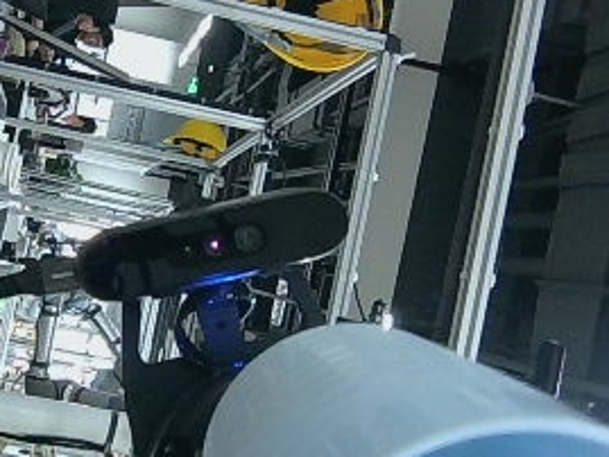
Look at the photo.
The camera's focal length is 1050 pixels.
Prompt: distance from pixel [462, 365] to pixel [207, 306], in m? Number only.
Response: 0.166

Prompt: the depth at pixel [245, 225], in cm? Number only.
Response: 35.0

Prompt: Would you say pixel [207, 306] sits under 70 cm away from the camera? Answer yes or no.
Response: yes

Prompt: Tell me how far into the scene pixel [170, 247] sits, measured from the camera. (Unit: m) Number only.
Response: 0.348

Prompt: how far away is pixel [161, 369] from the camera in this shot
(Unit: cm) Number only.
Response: 35.8

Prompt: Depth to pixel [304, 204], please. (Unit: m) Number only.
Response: 0.357

